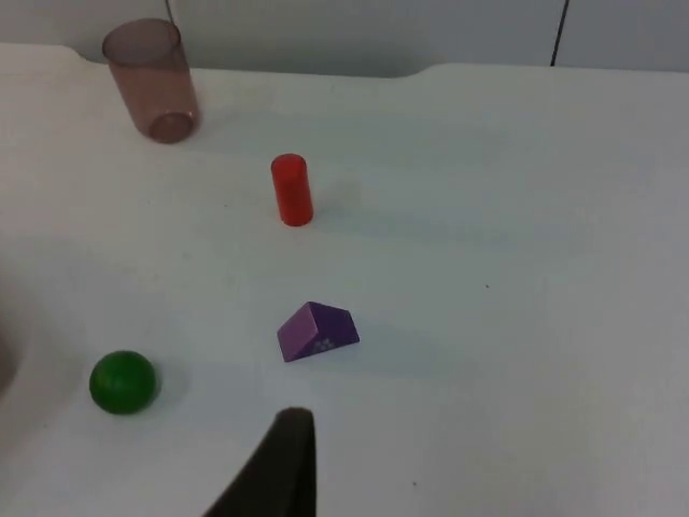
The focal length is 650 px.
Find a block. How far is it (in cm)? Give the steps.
Position in the image: (319, 327)
Edges: (277, 338), (351, 316)
Size in the image = √((351 − 277)² + (338 − 316)²) = 77 px
Real size ≈ 5.8 cm
Depth = focal length × real size / size in the image = 650 × 5.8 / 77 = 49.0 cm
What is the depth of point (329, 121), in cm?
65.4
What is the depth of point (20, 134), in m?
0.668
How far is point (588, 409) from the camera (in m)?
0.454
